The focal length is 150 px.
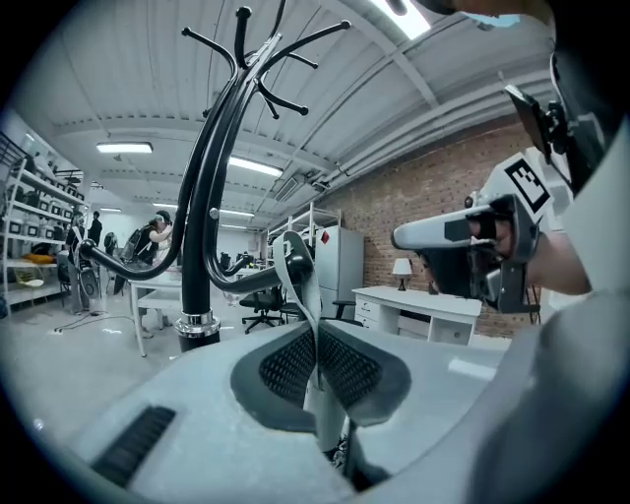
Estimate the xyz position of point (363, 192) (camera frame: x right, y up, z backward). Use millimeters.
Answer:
(804, 942, -2331)

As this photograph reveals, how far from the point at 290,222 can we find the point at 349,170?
1.584 m

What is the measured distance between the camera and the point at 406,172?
1703 millimetres

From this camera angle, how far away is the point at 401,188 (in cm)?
177.5

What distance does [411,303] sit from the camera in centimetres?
107.5

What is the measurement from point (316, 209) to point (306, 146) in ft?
3.635

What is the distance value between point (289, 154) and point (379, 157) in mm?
1397

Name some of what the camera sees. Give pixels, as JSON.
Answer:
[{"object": "pale grey umbrella strap", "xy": [286, 277]}]

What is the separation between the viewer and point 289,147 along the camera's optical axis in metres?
2.170

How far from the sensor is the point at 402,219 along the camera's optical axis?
176.8cm

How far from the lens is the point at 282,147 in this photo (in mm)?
2102

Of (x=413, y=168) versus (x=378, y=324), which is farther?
(x=413, y=168)

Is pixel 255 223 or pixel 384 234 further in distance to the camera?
pixel 255 223

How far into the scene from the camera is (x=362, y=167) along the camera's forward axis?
2106mm

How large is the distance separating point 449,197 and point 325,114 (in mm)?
1822

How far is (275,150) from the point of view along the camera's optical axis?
2048mm

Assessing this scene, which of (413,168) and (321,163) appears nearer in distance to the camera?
(413,168)

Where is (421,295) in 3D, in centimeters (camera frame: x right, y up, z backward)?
(107.6, -47.9, -128.3)
